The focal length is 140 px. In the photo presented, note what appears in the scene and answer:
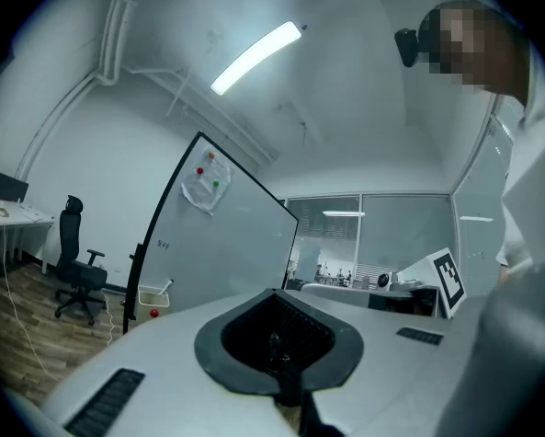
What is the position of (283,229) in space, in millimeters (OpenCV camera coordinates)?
(100, 101, 1255)

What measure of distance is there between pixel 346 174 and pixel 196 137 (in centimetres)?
215.8

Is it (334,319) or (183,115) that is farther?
(183,115)

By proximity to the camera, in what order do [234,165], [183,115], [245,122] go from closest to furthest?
[234,165], [183,115], [245,122]

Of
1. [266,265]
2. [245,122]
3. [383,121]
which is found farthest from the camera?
[245,122]

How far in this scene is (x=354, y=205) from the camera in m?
1.818

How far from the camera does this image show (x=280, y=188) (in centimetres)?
275.0

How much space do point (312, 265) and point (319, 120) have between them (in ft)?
8.079

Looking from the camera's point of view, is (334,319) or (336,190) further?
(336,190)

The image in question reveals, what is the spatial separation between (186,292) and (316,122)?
9.599 ft

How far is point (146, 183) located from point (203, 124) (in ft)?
5.216

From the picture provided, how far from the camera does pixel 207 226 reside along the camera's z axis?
2.146ft

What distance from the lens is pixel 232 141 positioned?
2.769m

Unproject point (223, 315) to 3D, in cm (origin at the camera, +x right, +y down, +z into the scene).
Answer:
(-2.7, 5.4, 6.5)

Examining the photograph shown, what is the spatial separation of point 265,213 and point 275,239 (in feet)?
0.843

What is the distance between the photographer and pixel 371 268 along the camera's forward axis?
1423 millimetres

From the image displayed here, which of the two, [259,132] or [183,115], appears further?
[259,132]

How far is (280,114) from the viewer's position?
2.217 m

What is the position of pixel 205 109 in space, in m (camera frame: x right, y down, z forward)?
(-1.258, -2.057, 2.089)

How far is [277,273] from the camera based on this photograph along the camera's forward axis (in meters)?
1.205

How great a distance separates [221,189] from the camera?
0.706 metres

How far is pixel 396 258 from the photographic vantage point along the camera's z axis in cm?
129.3

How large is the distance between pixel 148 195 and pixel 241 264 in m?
1.992
